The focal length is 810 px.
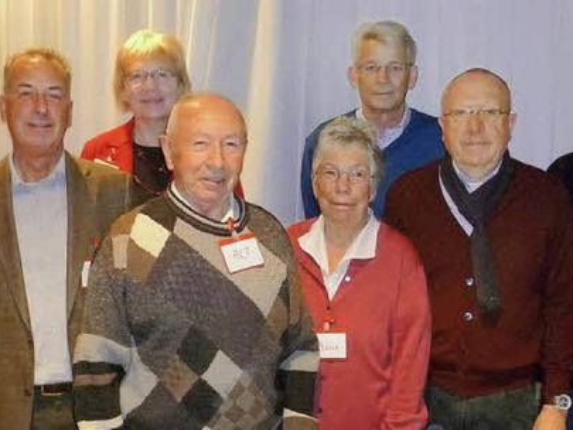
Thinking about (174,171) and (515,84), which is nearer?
(174,171)

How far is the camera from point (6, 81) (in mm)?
2440

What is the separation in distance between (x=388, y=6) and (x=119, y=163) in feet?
5.23

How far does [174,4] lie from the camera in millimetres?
4007

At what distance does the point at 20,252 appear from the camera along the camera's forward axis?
2328mm

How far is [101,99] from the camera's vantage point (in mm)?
4171

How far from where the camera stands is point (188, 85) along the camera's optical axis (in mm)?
3006

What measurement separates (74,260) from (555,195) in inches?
57.2

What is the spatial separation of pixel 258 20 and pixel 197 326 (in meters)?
2.25

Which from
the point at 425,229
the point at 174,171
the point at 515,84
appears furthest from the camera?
the point at 515,84

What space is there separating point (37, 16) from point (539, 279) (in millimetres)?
2989

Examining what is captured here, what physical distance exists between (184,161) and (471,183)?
3.13 ft

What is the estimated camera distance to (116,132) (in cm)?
304

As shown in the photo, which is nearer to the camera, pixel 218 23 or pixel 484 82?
pixel 484 82

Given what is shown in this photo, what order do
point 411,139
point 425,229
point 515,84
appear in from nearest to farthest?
point 425,229
point 411,139
point 515,84

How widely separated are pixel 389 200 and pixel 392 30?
2.66 feet

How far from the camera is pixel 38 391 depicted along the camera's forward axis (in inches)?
91.0

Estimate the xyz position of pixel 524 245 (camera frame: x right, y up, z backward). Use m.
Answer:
(0.70, -0.09, -2.44)

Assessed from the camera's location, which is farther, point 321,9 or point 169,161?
point 321,9

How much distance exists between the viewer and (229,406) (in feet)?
6.54

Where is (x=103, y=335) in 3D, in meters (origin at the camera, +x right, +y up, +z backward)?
(-0.44, -0.29, -1.93)

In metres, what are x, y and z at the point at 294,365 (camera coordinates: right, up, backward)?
(0.02, -0.39, -2.12)

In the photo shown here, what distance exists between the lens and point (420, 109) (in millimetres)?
3828
